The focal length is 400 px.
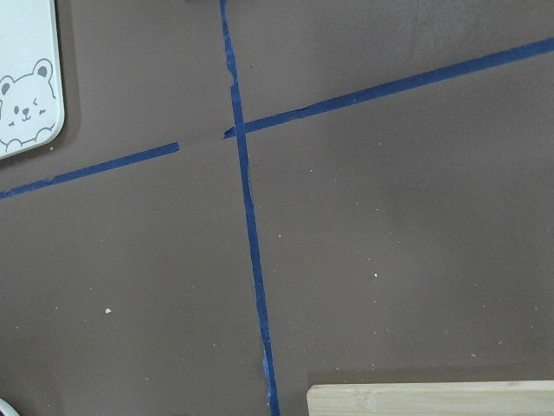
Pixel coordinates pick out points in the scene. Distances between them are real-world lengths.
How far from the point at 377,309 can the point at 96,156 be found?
348 mm

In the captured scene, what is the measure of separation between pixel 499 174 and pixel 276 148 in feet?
0.607

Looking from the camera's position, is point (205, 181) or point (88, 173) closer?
point (205, 181)

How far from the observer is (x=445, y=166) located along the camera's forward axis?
316 mm

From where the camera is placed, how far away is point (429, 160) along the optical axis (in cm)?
32.1

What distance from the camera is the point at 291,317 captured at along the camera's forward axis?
1.183 feet

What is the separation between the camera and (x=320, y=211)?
35.4cm

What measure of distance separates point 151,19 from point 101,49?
0.074m

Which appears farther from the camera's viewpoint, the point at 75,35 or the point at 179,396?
the point at 75,35

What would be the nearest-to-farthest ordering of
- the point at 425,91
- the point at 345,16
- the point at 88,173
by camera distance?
the point at 425,91
the point at 345,16
the point at 88,173

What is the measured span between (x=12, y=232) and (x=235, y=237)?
0.322 meters

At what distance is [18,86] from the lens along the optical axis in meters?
0.513

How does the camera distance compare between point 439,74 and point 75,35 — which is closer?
point 439,74

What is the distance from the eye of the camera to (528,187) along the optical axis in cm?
29.4

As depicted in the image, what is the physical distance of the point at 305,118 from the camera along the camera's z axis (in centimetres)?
36.3

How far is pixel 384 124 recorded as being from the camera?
13.20 inches

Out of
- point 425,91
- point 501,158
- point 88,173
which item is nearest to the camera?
point 501,158

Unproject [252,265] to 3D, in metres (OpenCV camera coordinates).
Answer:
(-0.024, 0.056, 0.378)

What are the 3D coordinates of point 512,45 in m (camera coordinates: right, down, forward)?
(0.177, -0.122, 0.301)

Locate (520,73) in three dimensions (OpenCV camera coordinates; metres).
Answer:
(0.181, -0.100, 0.298)

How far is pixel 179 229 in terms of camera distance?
16.18 inches

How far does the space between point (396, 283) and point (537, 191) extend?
0.124 meters

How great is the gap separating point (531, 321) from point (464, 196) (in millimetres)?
101
